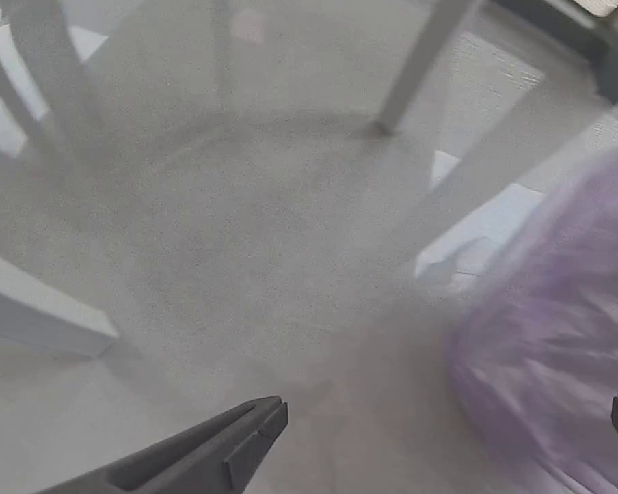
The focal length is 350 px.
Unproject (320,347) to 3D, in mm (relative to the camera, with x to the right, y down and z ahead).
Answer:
(7, 80, 286)

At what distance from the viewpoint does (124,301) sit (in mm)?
281

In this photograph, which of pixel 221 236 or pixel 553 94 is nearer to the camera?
pixel 221 236

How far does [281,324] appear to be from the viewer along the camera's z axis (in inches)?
11.37

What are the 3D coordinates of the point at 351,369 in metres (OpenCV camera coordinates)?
(0.031, 0.099, 0.281)

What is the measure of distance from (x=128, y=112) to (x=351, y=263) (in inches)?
10.09

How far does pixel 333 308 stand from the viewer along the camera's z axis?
29.8 centimetres

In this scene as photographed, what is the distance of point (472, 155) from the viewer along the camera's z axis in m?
0.366

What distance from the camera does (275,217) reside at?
31.7cm

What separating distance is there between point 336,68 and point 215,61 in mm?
132

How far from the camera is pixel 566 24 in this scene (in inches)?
17.34

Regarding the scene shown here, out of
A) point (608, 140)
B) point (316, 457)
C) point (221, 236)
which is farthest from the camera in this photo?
point (608, 140)

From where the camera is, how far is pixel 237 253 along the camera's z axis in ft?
0.998

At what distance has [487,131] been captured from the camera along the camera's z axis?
381 mm

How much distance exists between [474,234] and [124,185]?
0.332 m

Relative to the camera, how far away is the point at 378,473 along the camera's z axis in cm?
25.0

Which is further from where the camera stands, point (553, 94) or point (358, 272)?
point (553, 94)

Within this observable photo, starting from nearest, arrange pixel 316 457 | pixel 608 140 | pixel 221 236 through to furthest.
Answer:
pixel 316 457, pixel 221 236, pixel 608 140

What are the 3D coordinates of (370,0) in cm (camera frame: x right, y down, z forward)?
(6.3, -34.0, 42.6)

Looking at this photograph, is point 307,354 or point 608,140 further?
point 608,140

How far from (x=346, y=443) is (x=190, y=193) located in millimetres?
238

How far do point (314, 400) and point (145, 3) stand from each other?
460 millimetres

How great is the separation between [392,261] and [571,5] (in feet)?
2.016
